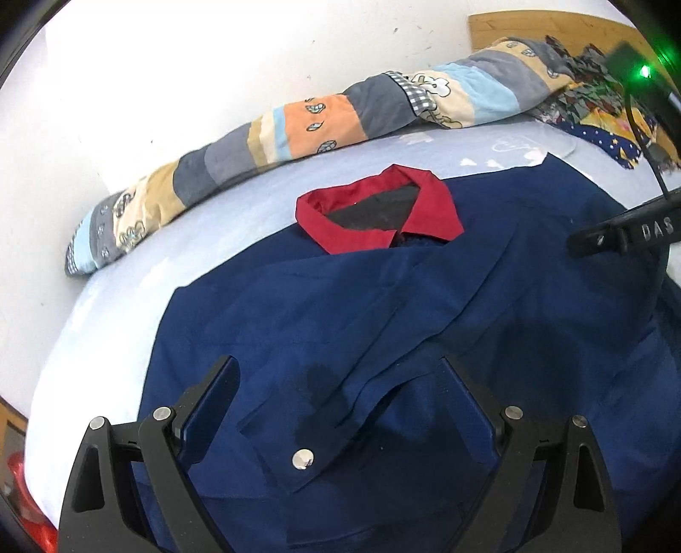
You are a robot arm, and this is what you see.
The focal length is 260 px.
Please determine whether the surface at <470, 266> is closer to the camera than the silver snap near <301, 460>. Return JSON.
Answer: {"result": false}
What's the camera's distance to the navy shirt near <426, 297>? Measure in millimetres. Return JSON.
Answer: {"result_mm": 182}
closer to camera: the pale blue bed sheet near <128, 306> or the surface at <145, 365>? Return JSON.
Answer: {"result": "surface at <145, 365>"}
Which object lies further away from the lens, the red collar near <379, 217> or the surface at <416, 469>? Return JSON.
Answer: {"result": "red collar near <379, 217>"}
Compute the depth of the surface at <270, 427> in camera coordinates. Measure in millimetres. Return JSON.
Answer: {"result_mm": 144}
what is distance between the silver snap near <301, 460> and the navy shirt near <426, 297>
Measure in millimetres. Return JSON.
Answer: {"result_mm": 138}
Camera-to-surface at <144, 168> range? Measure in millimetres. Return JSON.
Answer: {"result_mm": 835}
